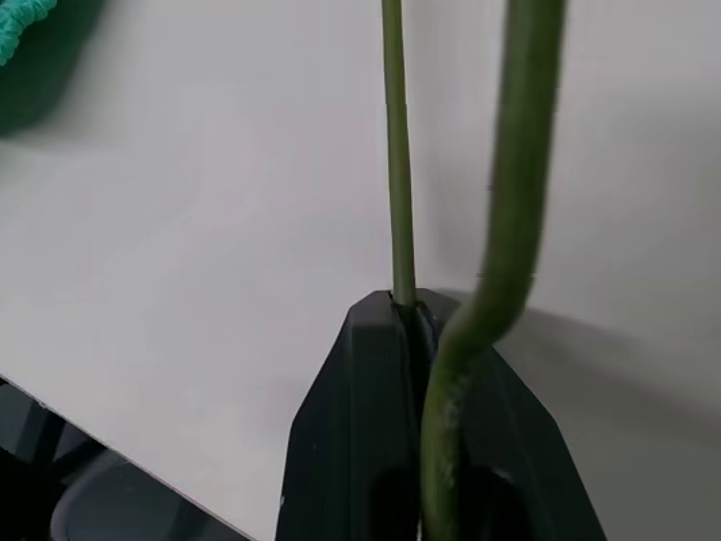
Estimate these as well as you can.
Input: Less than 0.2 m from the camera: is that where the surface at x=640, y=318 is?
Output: yes
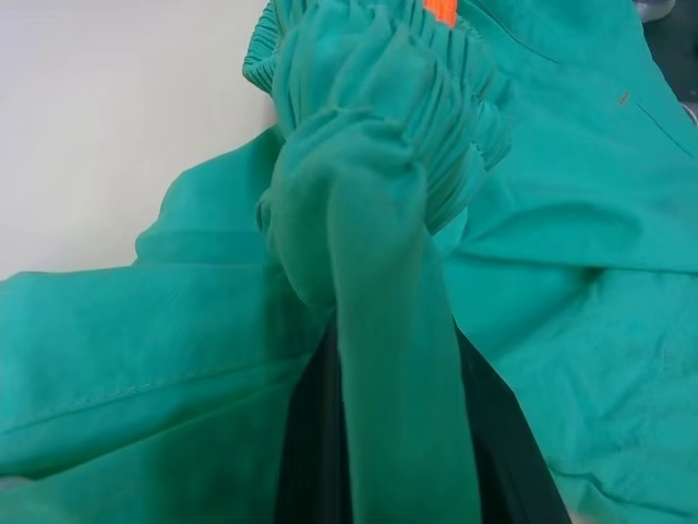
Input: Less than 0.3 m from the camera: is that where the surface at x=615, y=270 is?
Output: yes
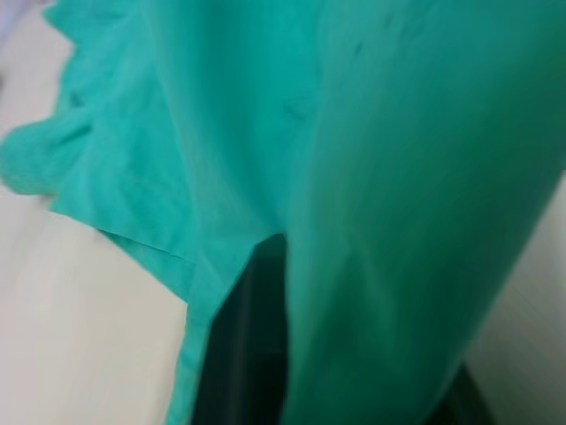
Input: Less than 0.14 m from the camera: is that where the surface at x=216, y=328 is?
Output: yes
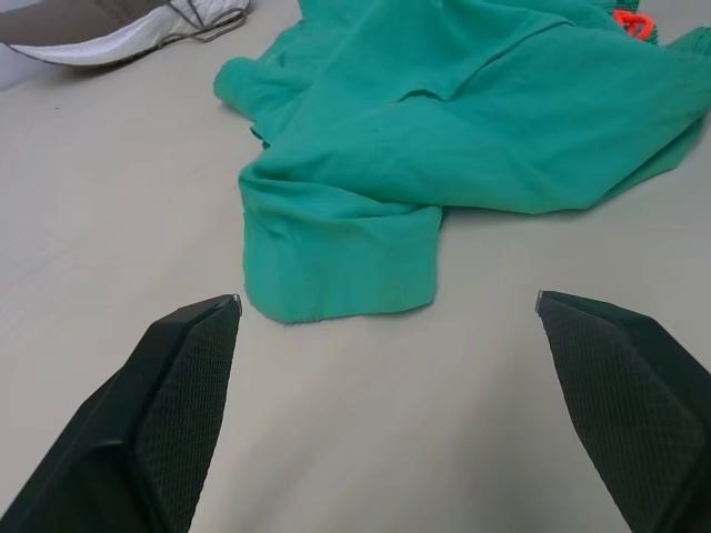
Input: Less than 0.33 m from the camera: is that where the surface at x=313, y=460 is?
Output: yes
